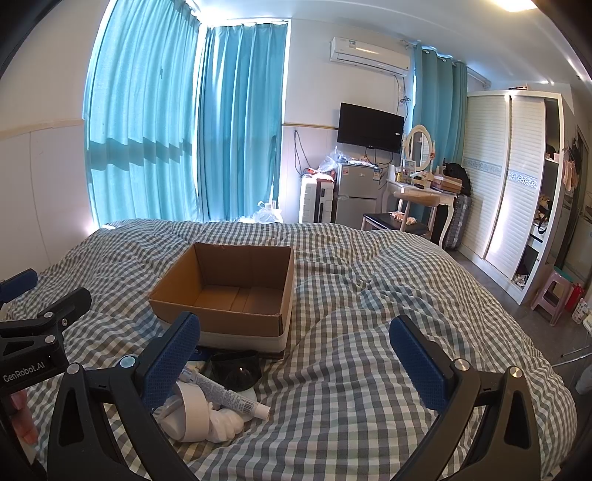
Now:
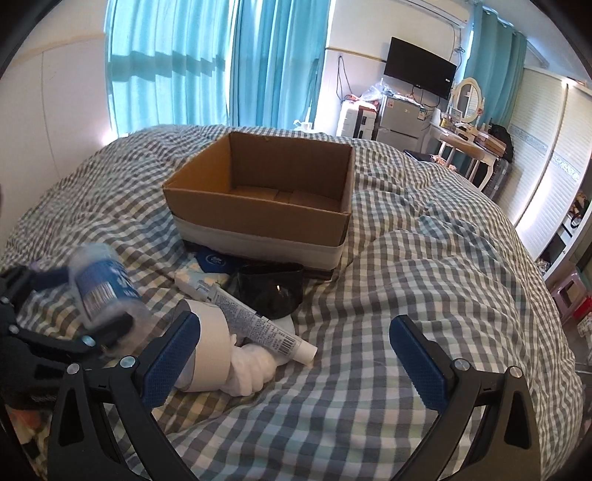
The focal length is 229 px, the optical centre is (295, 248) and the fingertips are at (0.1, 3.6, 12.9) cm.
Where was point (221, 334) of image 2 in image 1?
[201, 402]
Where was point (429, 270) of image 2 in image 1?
[358, 341]
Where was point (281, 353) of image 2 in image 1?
[245, 413]
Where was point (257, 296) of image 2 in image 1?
[227, 375]
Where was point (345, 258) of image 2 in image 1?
[293, 340]
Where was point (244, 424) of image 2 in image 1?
[221, 456]
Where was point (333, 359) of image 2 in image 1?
[281, 414]
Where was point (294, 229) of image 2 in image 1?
[245, 328]
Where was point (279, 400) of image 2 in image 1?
[243, 441]
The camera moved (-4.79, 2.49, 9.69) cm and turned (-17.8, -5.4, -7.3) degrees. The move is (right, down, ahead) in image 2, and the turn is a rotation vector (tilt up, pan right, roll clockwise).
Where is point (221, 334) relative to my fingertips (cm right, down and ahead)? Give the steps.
Same point in image 1: (201, 402)
Lens distortion: too large to triangulate
Depth by eye ≈ 16.0 cm
Right of the camera ≈ -5.7 cm
Down from the camera ≈ 6.6 cm
Offset = (right, down, depth) - fingertips = (-5.7, 6.6, 16.0) - (0.1, 3.6, 12.9) = (-5.8, 3.0, 3.1) cm
If I closed now, would that point be between the fingertips? no
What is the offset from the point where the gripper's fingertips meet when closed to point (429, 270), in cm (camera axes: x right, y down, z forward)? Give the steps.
Same point in image 1: (358, 341)
Lens distortion: too large to triangulate
Depth by eye ≈ 24.4 cm
Right of the camera ≈ 16.3 cm
Down from the camera ≈ 2.7 cm
Offset = (right, down, depth) - fingertips = (16.3, 2.7, 24.4) - (0.1, 3.6, 12.9) = (16.2, -0.9, 11.5) cm
If I closed now, would that point be between the fingertips? no
